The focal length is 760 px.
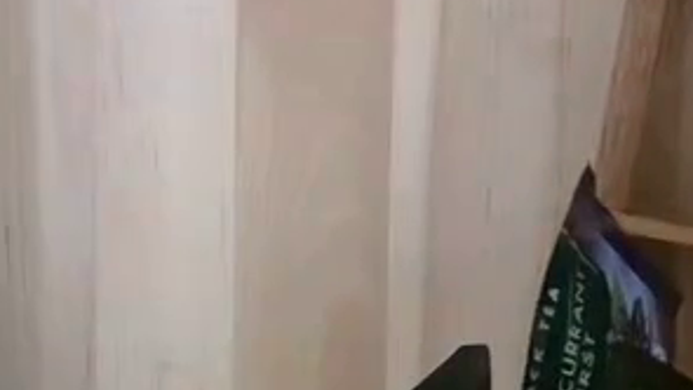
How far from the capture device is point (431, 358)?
20.9cm

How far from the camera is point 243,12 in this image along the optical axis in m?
0.23

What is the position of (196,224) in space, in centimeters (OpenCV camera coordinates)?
(-4.3, 0.9, 23.5)

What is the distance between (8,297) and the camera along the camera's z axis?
259 mm

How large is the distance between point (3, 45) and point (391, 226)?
13.7 cm

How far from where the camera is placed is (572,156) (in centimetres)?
19.5

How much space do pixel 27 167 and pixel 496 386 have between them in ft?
0.52

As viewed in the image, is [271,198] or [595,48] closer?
[595,48]

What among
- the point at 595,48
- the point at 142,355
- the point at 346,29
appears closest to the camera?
the point at 595,48

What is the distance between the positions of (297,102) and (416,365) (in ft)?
0.27

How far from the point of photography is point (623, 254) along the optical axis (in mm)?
141

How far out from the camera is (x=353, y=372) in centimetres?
21.7

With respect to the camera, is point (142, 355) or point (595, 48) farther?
point (142, 355)

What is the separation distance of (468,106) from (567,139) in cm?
2.8

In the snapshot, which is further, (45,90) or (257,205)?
(45,90)

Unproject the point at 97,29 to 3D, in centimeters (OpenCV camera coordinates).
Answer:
(-7.3, -4.9, 24.7)

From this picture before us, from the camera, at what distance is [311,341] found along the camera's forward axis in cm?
22.2

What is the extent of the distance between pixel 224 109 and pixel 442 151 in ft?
0.22

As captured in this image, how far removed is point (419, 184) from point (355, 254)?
27 mm

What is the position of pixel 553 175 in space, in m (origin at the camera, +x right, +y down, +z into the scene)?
(0.055, -0.005, 0.197)

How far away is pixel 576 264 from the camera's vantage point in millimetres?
141

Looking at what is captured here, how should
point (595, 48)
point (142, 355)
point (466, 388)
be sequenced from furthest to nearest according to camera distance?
point (142, 355) → point (595, 48) → point (466, 388)

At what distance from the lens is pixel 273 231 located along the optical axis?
226 mm
